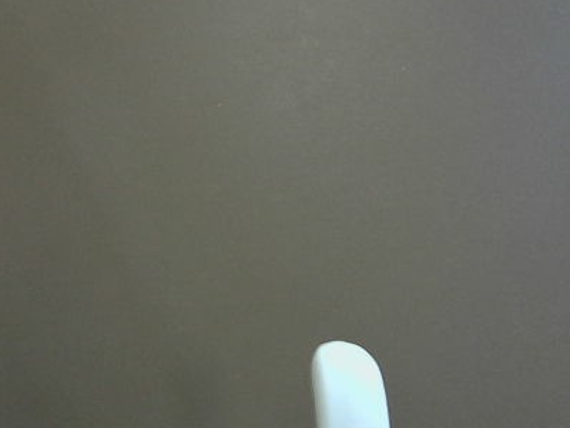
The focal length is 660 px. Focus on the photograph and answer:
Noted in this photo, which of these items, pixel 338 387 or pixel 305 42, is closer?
pixel 338 387

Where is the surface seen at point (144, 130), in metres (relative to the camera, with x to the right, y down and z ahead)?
(-0.071, -0.042, 0.332)

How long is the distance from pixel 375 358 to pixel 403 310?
2.3cm

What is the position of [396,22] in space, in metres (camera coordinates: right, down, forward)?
(0.058, -0.100, 0.338)

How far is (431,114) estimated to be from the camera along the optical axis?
31.3cm

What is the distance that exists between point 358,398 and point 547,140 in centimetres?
20.1

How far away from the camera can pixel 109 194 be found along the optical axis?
320mm

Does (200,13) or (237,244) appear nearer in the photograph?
(237,244)

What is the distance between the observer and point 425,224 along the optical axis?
292mm

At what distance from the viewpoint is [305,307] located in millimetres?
285

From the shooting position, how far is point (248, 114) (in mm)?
327

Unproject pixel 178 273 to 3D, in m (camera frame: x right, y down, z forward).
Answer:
(-0.048, 0.026, 0.299)

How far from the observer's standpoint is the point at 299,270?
29.1cm

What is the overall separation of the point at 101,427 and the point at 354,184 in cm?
14.9

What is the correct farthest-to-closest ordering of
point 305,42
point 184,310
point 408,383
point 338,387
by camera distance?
point 305,42 > point 184,310 > point 408,383 > point 338,387

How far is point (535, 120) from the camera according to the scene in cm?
30.5

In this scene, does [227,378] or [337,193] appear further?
[337,193]

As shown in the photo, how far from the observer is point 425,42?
33.1 cm

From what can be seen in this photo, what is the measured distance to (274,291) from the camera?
11.39 inches

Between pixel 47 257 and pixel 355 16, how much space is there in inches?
7.71

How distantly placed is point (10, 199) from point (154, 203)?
74 millimetres

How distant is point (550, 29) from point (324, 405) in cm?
25.4

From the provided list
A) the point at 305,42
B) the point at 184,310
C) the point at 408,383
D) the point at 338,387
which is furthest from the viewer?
the point at 305,42
